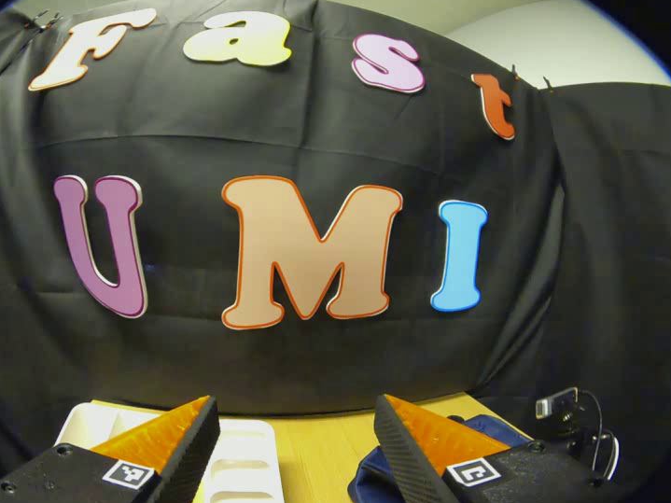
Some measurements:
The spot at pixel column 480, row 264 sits 73 centimeters from the camera.
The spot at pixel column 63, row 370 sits 42 centimeters from the camera.
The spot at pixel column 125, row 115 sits 44 centimeters from the camera.
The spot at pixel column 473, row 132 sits 69 centimeters from the camera.
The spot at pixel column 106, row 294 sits 45 centimeters from the camera.
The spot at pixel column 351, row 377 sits 63 centimeters from the camera.
